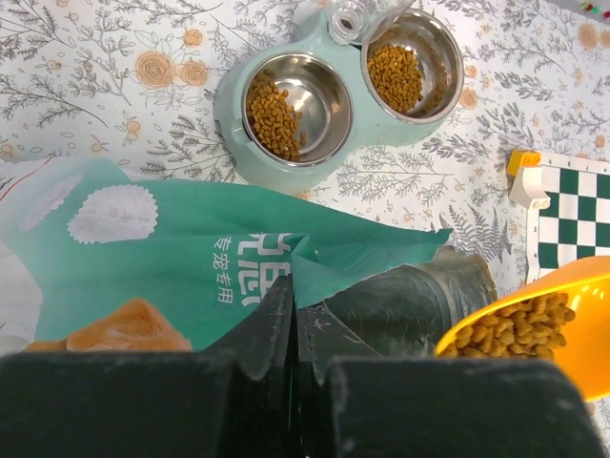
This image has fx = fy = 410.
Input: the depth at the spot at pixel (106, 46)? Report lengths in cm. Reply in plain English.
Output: The spot at pixel (106, 46) appears at a camera distance of 41.9 cm.
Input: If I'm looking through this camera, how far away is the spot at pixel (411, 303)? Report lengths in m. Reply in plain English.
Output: The range from the camera to the spot at pixel (411, 303) is 0.170 m.
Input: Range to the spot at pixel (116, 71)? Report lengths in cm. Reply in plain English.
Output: Relative to the camera, the spot at pixel (116, 71) sits at a depth of 42.1 cm.
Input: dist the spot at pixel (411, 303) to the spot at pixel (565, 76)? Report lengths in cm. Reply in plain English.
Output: The Euclidean distance from the spot at pixel (411, 303) to the spot at pixel (565, 76) measures 62.4 cm.
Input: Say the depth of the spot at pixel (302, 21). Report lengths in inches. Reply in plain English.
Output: The distance from the camera to the spot at pixel (302, 21) is 19.2 in.
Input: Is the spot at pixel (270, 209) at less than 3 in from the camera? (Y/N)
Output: N
